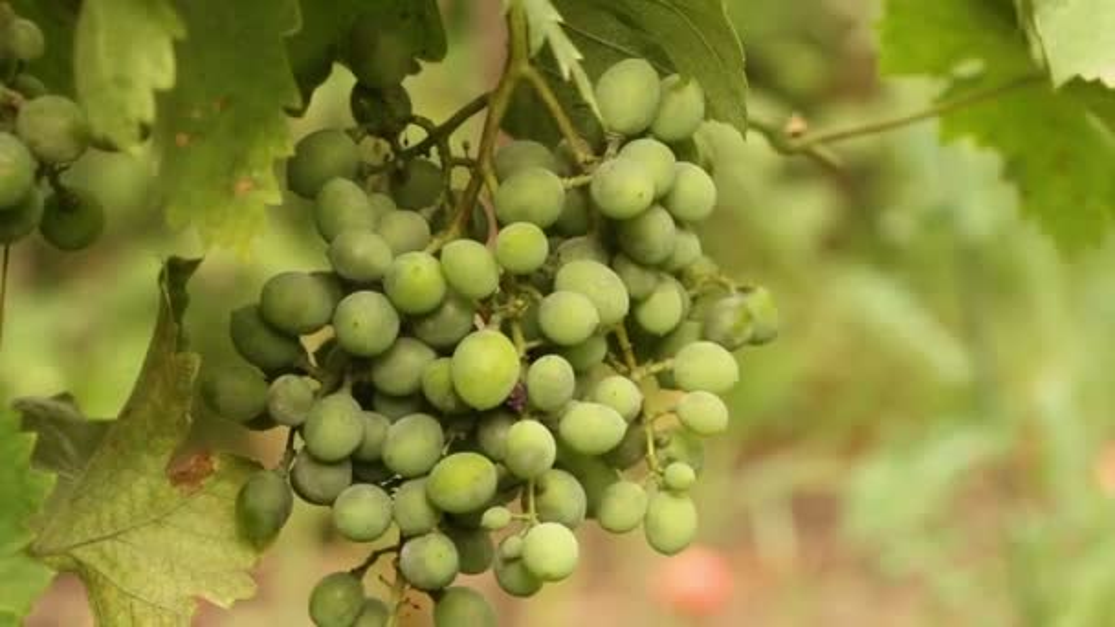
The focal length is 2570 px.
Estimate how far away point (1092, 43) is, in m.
0.650
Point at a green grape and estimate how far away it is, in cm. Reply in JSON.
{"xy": [485, 369], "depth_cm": 59.6}
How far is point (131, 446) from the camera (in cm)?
63.3
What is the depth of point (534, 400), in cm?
60.7
